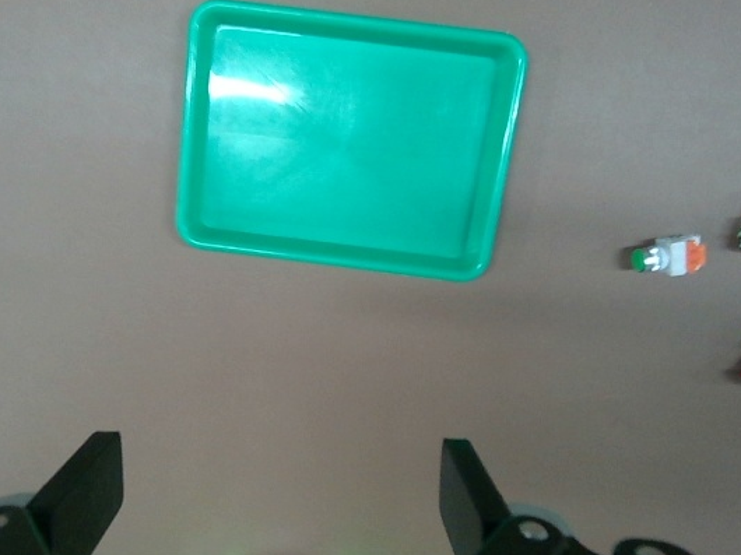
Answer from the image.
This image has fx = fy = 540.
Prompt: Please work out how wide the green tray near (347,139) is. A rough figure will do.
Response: 33 cm

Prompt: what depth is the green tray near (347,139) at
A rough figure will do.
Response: 57 cm

